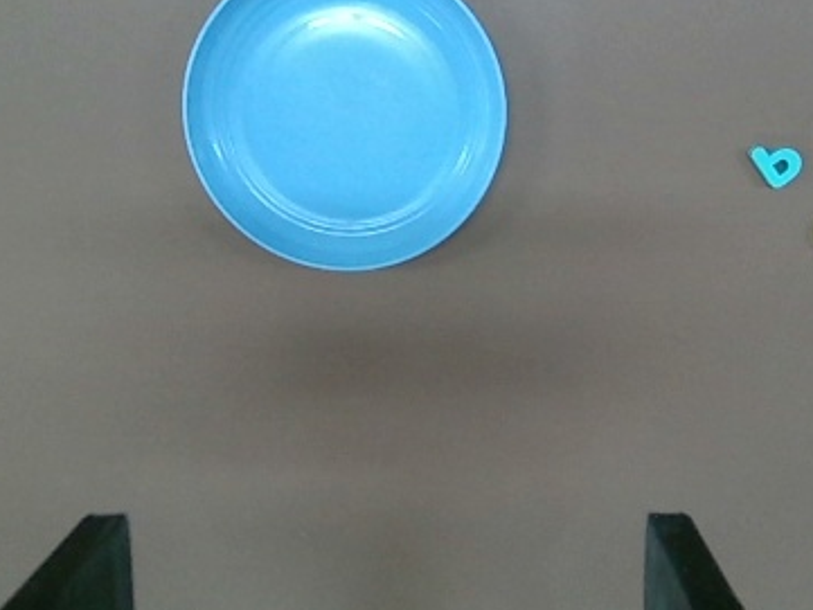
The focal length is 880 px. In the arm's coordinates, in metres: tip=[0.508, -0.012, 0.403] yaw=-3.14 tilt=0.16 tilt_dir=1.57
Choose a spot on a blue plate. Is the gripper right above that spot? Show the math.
Blue plate: at (345, 145)
Going straight down, the gripper lands at: (429, 148)
Offset right in the picture ~ -0.053 m
Offset up in the picture ~ 0.003 m
Picture right, in the arm's axes = (cos(yaw), sin(yaw)) = (cos(-3.14), sin(-3.14)) = (-1.000, -0.002)
Picture up, in the arm's axes = (-sin(yaw), cos(yaw)) = (0.002, -1.000)
Move = offset right * picture right + offset up * picture up = -0.053 * (-1.000, -0.002) + 0.003 * (0.002, -1.000) = (0.053, -0.003) m
Goal = tip + move = (0.508, -0.012) + (0.053, -0.003) = (0.561, -0.015) m
Length of the move = sqrt(0.053**2 + (-0.003)**2) = 0.053 m
Lined up (within 0.02 m)? 0.053 >= 0.02, so no
